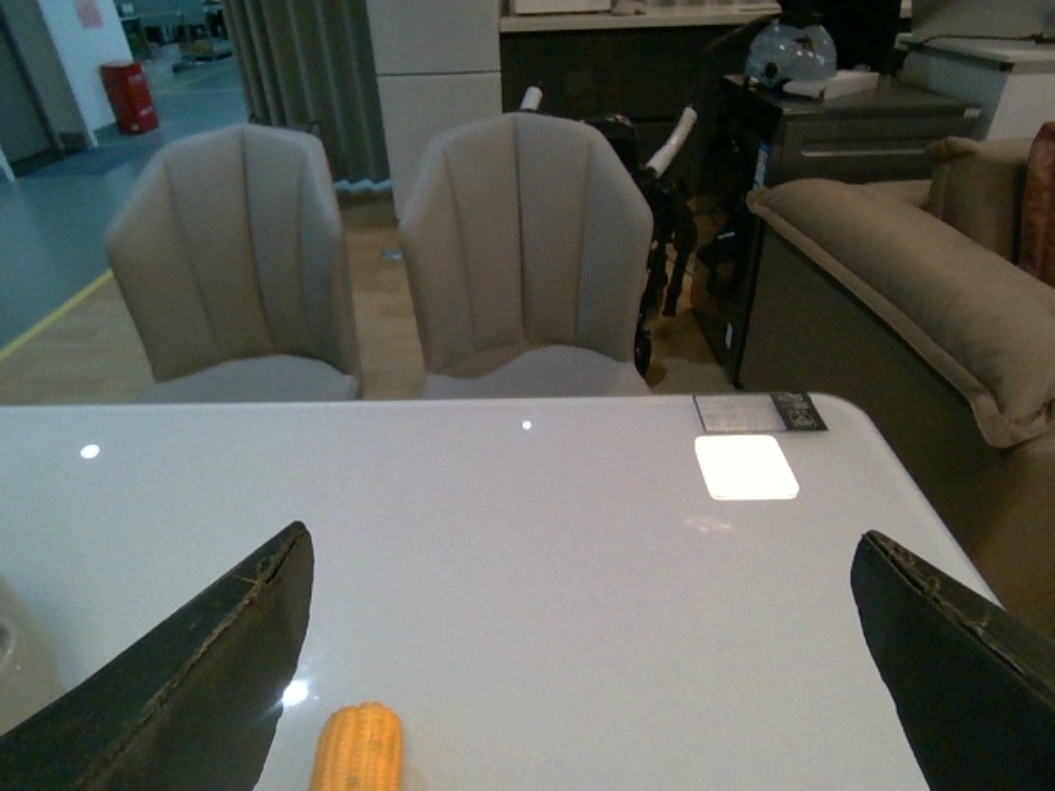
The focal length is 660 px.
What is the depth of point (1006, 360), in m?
0.958
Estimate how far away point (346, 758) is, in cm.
36.4
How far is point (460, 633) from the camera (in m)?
0.510
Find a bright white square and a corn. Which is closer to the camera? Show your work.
Bright white square: at (742, 465), depth ≈ 69.0 cm
Corn: at (360, 742), depth ≈ 37.4 cm
Comparison: 37.4 < 69.0
Answer: corn
